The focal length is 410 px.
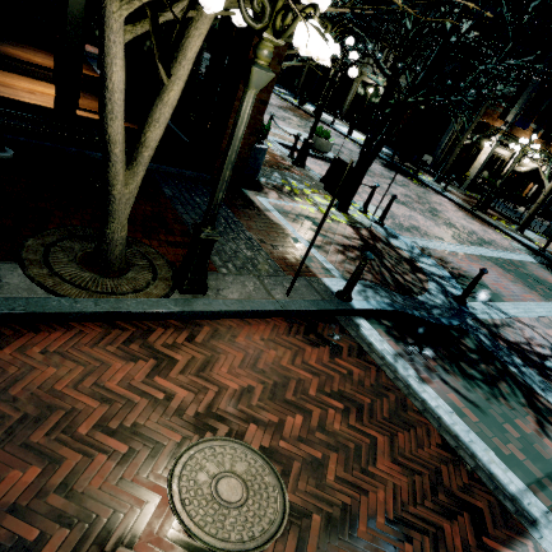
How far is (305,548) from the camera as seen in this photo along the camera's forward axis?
119 inches

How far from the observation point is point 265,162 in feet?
42.4

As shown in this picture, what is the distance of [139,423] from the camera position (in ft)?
11.2

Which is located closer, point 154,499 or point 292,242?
point 154,499

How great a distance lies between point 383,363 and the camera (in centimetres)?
583

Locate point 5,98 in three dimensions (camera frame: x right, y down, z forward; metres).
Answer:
(-4.47, -2.88, 6.85)

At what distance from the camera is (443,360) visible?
6.64 meters

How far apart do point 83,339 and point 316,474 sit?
2674 mm

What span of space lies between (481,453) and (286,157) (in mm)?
11616

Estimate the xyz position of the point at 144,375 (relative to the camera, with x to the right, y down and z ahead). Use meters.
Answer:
(-1.32, 1.00, 3.91)

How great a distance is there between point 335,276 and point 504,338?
388 centimetres

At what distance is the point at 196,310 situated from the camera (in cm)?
495

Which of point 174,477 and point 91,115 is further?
point 91,115

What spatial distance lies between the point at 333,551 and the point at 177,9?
16.0 feet

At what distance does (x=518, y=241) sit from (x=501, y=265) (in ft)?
19.1

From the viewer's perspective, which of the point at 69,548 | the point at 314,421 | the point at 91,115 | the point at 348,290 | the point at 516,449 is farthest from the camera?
the point at 91,115

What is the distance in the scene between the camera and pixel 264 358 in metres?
4.89

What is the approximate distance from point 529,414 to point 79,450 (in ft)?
20.7

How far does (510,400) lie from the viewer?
6.36m

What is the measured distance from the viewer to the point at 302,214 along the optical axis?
9911mm

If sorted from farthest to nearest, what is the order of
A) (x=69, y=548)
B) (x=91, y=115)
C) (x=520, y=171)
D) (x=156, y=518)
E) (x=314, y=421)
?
(x=520, y=171) > (x=91, y=115) > (x=314, y=421) > (x=156, y=518) > (x=69, y=548)

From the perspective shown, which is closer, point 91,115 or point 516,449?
point 516,449

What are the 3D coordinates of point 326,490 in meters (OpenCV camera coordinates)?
(0.47, 1.98, 3.58)
